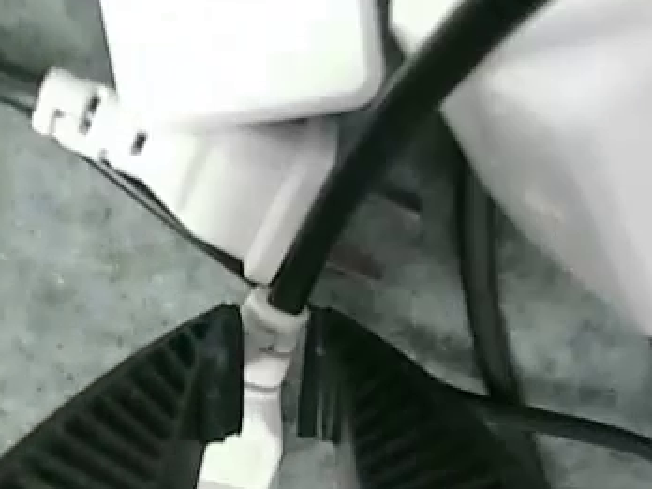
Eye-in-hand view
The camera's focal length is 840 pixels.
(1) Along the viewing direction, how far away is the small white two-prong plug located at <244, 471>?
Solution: about 13.6 cm
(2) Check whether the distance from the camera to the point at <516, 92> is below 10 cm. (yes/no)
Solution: yes
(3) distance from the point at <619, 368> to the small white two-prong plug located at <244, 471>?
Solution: about 6.3 cm
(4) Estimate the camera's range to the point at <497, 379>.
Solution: about 13.8 cm
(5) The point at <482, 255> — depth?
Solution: about 12.8 cm
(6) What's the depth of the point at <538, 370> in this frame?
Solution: about 14.0 cm
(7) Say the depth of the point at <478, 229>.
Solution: about 12.6 cm
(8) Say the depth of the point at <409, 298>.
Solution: about 13.5 cm
